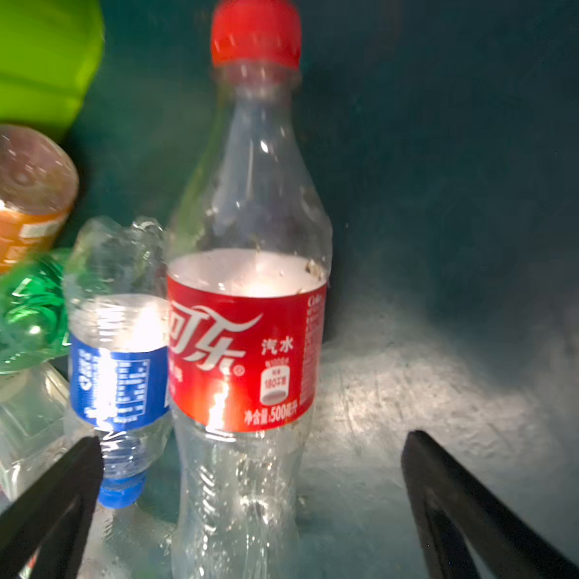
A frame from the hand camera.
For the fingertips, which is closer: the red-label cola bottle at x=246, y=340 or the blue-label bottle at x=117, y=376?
the red-label cola bottle
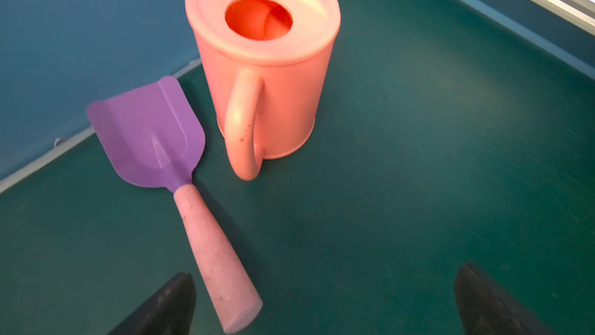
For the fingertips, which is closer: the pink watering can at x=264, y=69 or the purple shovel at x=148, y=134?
the pink watering can
